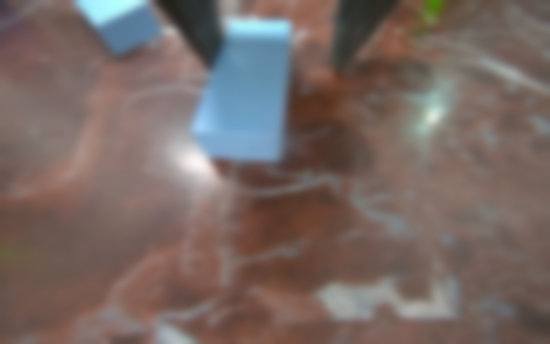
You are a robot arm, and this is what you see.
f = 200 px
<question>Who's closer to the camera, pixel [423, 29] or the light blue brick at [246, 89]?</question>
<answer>the light blue brick at [246, 89]</answer>
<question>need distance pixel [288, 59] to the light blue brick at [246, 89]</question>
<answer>2.2 cm</answer>
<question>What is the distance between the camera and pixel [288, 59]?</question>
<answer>7.9 cm</answer>
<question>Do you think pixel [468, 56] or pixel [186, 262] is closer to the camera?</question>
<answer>pixel [186, 262]</answer>
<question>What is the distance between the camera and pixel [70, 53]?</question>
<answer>11.8 cm</answer>
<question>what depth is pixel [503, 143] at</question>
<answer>7.2 cm</answer>
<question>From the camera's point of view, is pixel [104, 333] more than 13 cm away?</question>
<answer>no</answer>
